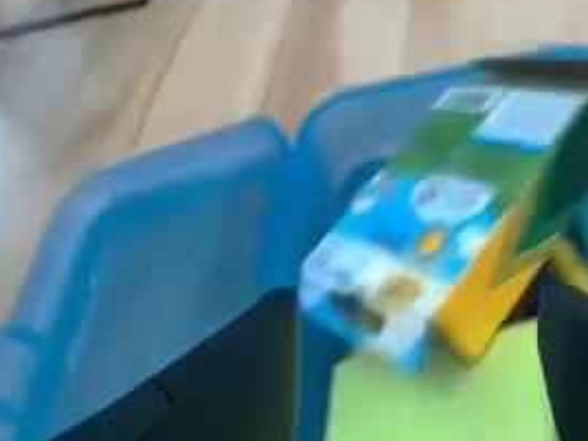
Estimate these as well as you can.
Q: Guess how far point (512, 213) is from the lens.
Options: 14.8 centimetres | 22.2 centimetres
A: 22.2 centimetres
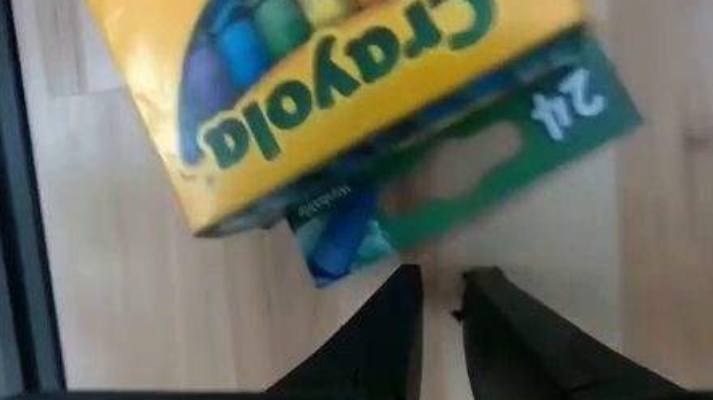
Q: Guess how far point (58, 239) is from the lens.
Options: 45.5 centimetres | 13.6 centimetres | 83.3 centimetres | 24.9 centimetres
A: 13.6 centimetres
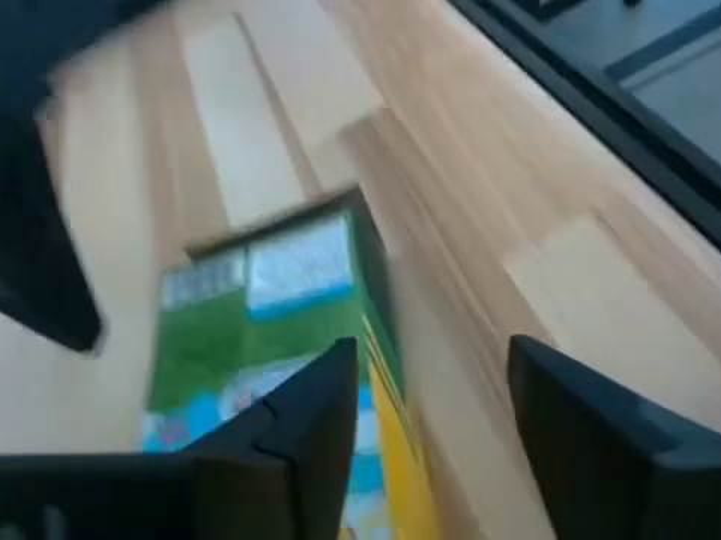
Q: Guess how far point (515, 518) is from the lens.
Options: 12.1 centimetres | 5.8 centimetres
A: 12.1 centimetres
